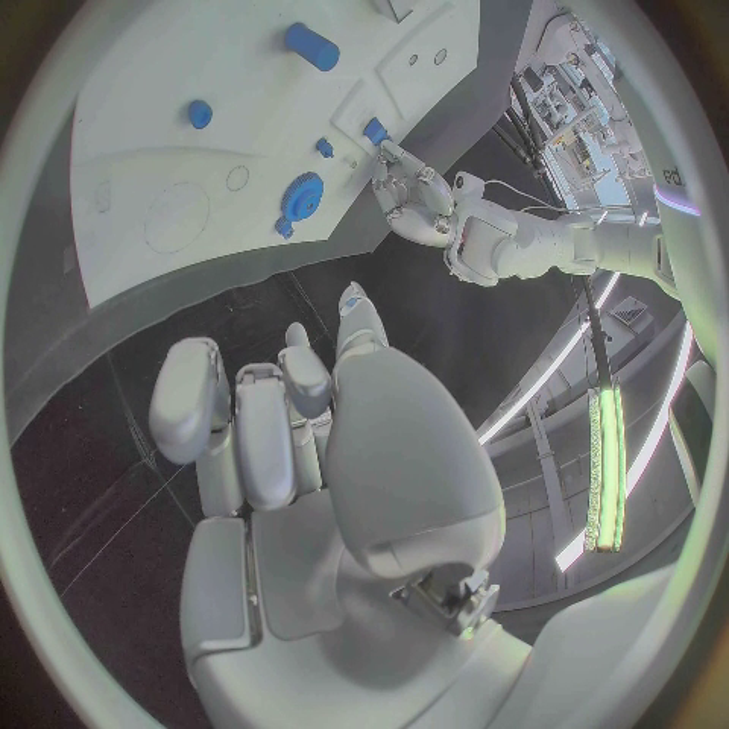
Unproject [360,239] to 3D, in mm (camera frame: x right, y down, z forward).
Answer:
(11, -298, 569)

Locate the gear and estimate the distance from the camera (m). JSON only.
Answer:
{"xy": [302, 198], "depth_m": 0.219}

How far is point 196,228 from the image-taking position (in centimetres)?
14.7

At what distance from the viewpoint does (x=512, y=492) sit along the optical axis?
6.488 feet

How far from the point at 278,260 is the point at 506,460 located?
3152 millimetres

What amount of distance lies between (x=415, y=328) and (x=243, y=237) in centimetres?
90.9

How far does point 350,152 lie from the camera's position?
22.3 centimetres

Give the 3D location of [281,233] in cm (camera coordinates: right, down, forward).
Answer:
(-10.3, -14.3, 24.7)

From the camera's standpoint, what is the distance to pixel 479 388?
3.474 ft

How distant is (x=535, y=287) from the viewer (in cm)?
75.8

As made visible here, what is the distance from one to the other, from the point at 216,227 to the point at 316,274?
884 millimetres

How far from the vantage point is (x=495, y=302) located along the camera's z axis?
86.0cm

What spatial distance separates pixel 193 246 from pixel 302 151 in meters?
0.14

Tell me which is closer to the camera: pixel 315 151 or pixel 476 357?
pixel 315 151

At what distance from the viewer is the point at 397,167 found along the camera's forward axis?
0.24 m

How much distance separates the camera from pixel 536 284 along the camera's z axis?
2.463 feet

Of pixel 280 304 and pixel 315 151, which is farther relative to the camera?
pixel 280 304

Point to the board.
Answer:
(152,152)
